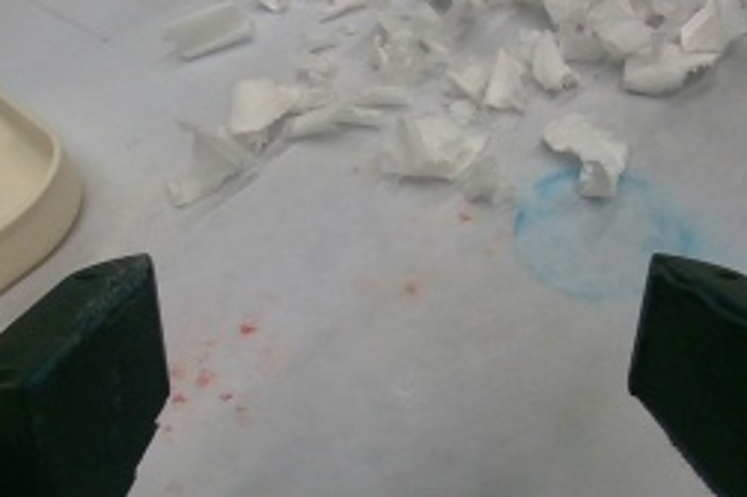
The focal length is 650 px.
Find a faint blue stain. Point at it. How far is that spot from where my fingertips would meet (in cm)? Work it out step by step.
Where the fingertips would meet: pixel (394, 308), depth: about 10.8 cm
Faint blue stain: pixel (587, 239), depth: about 17.3 cm
Forward = object depth - fingertip depth = 17.3 - 10.8 = 6.5 cm
Right of the fingertips: about 5.4 cm
Down from the fingertips: about -2.1 cm
Distance = sqrt(forward^2 + right^2 + down^2) = sqrt(6.5^2 + 5.4^2 + (-2.1)^2) = 8.7 cm
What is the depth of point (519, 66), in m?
0.216
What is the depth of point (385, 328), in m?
0.168
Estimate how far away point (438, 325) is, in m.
0.165
